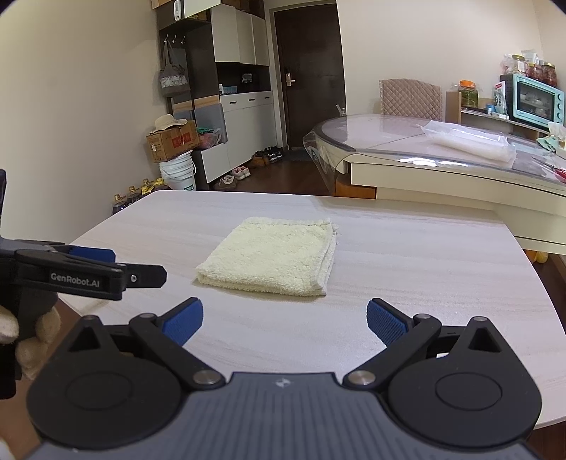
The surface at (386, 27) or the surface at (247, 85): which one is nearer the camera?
The surface at (386, 27).
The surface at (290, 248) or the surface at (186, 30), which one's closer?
The surface at (290, 248).
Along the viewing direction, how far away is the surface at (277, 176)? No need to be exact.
248 cm.
